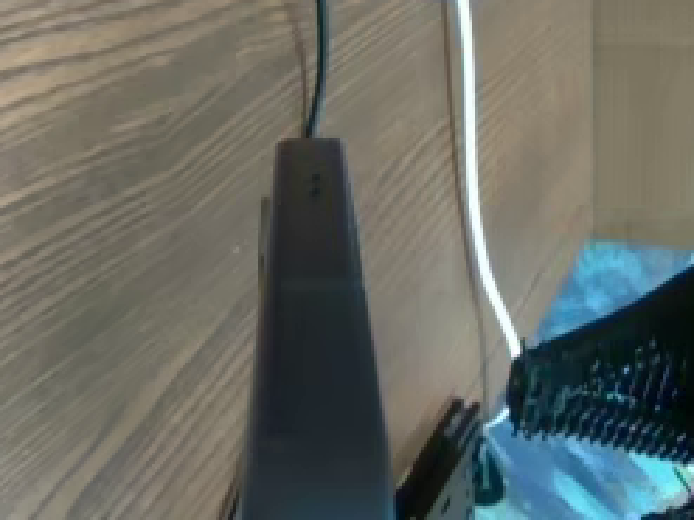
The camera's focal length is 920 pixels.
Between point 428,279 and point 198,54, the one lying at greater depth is point 428,279.
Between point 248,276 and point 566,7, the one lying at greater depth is point 566,7.
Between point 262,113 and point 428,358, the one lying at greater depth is point 428,358.
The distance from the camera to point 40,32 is 278 mm.
